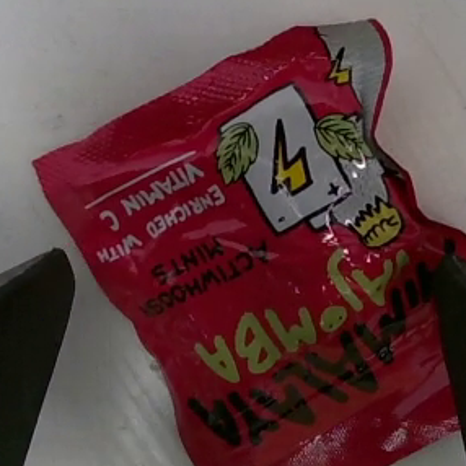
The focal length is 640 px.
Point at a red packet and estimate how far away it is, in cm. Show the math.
Position in the image: (240, 214)
Endpoints: (197, 78), (397, 459)
Size in pixels = sqrt((397 - 197)^2 + (459 - 78)^2) = 430 px
Actual size: about 9.4 cm
Depth = focal length * actual size / size in pixels = 640 * 9.4 / 430 = 14.0 cm
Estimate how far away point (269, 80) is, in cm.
13.1
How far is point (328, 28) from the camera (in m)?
0.137
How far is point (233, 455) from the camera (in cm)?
13.5
